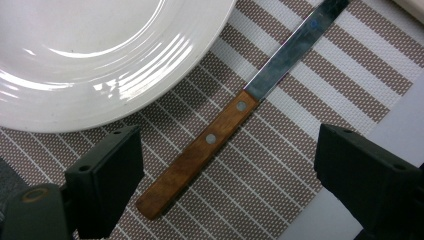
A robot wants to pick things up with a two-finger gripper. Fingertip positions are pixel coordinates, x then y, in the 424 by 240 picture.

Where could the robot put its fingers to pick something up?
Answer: [[199, 114], [237, 150]]

